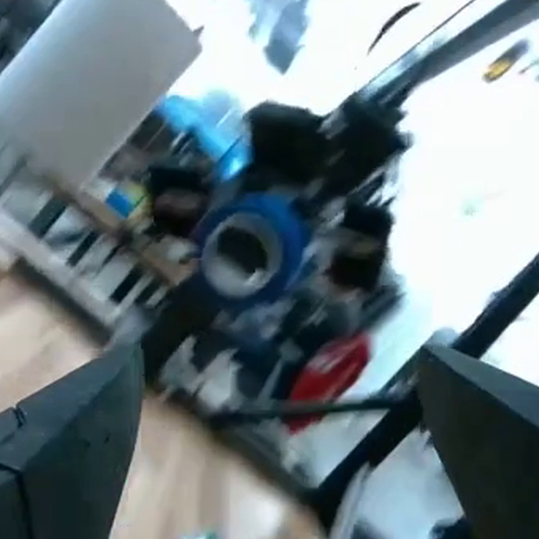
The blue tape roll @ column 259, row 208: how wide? Around 7.1 cm, I'd say.
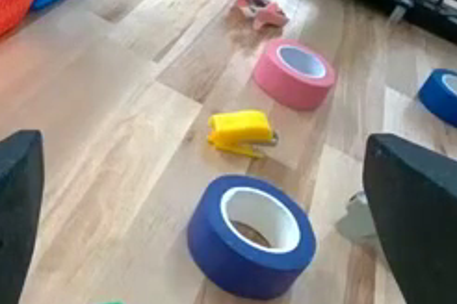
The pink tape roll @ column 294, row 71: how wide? Around 5.8 cm, I'd say.
